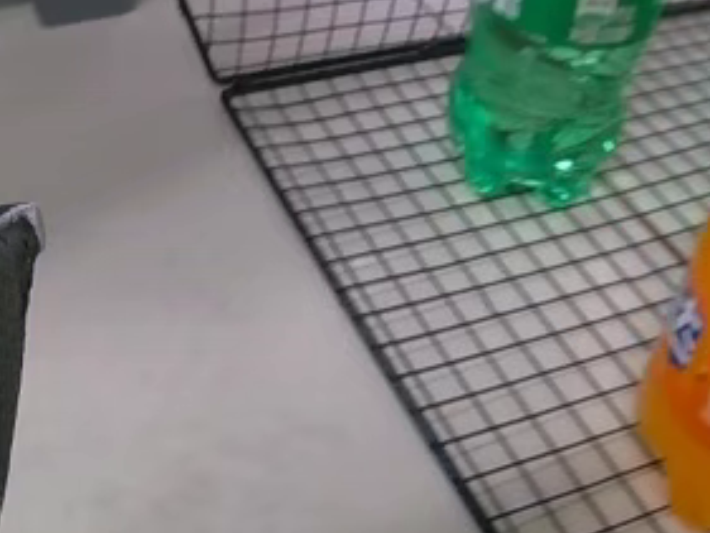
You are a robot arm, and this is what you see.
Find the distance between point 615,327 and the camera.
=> 32.3 cm.
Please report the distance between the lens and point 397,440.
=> Roughly 28.0 cm from the viewpoint.
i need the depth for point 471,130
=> Somewhere near 34.7 cm.
